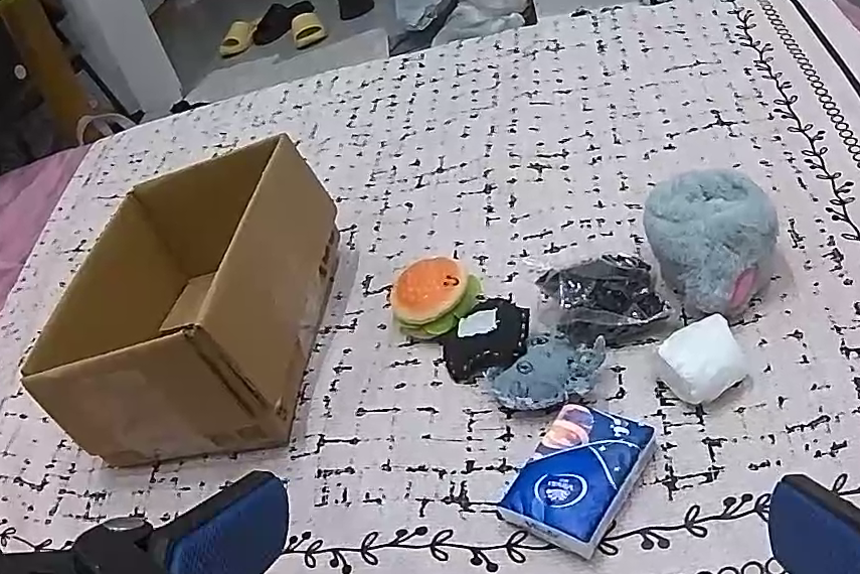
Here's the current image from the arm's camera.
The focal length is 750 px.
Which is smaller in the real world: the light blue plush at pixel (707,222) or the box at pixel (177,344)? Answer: light blue plush
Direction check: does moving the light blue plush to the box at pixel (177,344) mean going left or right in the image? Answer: left
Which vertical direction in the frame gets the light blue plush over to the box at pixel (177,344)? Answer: down
